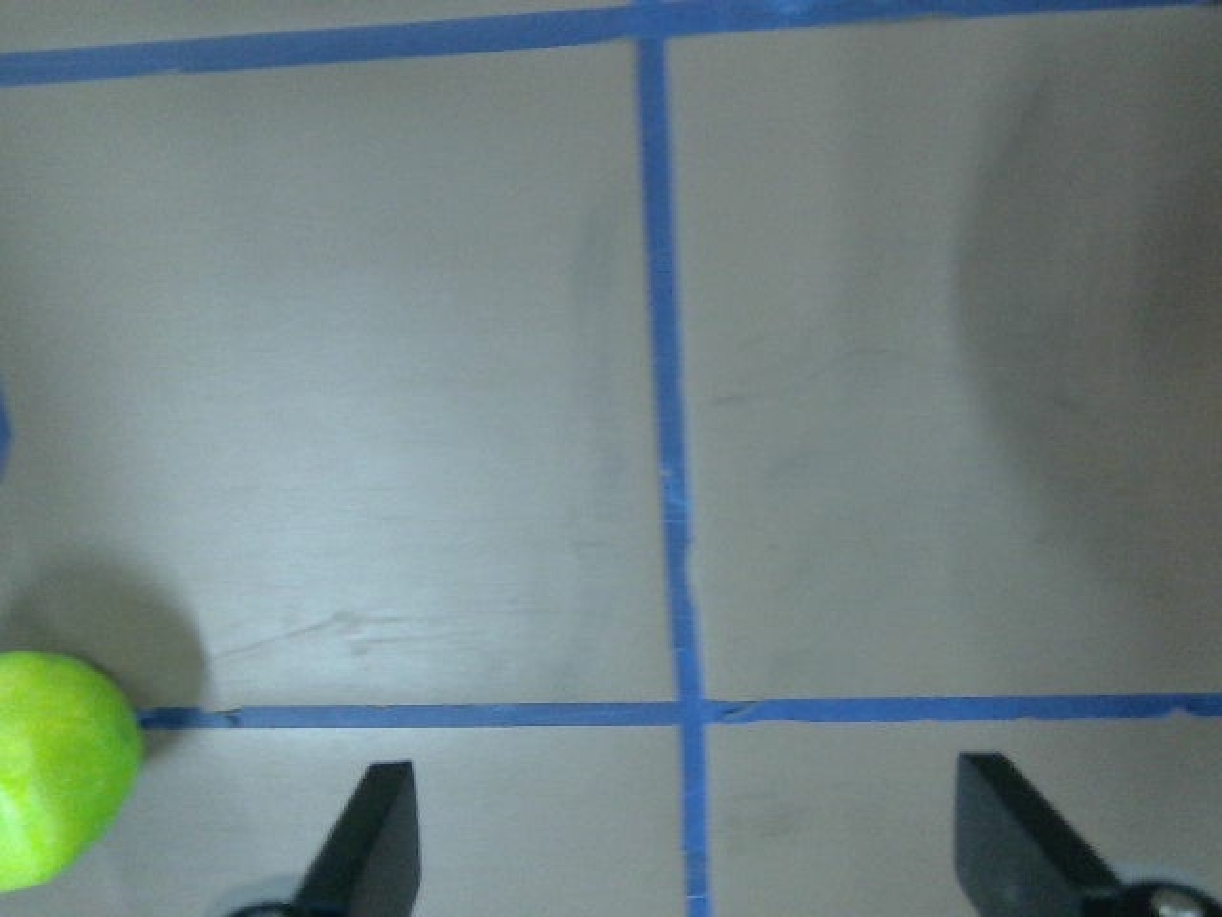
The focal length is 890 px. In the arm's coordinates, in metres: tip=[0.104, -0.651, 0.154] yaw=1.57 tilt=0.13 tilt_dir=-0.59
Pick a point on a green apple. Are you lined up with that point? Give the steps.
Green apple: pixel (69, 730)
Going straight down, the gripper lands at: (679, 527)
Offset right in the picture ≈ -0.217 m
Offset up in the picture ≈ -0.066 m
Picture right, in the arm's axes = (cos(yaw), sin(yaw)) = (cos(1.57), sin(1.57)) = (0.001, 1.000)
Picture up, in the arm's axes = (-sin(yaw), cos(yaw)) = (-1.000, 0.001)
Move = offset right × picture right + offset up × picture up = -0.217 × (0.001, 1.000) + (-0.066) × (-1.000, 0.001) = (0.066, -0.217) m
Target = tip + move = (0.104, -0.651) + (0.066, -0.217) = (0.170, -0.868) m
Distance to move = √(0.066² + (-0.217)²) = 0.227 m
Lined up (within 0.02 m)? 0.227 ≥ 0.02, so no
